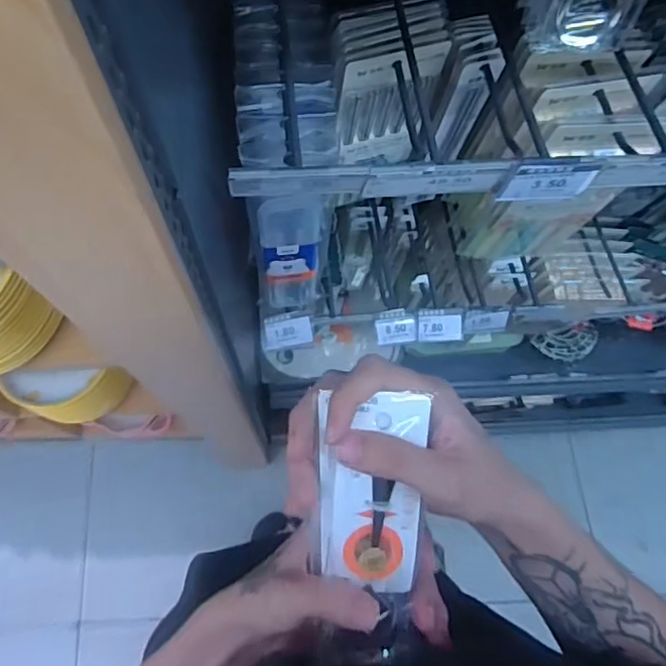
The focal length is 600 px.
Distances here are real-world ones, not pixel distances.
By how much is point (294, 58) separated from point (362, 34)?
71mm

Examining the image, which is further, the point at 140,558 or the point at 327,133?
the point at 140,558

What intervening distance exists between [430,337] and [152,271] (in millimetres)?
503

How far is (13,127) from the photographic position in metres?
0.18

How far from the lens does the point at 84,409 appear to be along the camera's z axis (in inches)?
40.67

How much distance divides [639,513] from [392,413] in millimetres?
1904

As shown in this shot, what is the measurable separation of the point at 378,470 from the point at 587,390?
134.2 cm

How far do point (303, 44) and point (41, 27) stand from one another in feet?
1.47

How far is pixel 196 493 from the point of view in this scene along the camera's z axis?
1.58 metres

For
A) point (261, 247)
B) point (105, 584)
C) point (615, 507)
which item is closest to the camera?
point (261, 247)

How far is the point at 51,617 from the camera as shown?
4.852 ft

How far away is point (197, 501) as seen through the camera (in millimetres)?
1577

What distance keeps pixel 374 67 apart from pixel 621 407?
133.4 cm

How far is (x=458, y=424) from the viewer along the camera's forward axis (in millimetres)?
351

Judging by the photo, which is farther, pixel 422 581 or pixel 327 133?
pixel 327 133

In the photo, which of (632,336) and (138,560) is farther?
(138,560)

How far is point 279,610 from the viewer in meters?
0.39

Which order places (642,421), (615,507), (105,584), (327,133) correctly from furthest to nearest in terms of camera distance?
(615,507), (642,421), (105,584), (327,133)

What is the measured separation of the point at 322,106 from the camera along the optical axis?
0.52 metres

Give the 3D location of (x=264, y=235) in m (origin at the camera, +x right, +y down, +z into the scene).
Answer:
(-0.067, -0.095, 0.551)

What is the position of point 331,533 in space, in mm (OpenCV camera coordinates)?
(-3, 111, 367)

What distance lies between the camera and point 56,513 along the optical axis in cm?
152.9

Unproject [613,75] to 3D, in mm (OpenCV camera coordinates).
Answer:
(243, -229, 518)
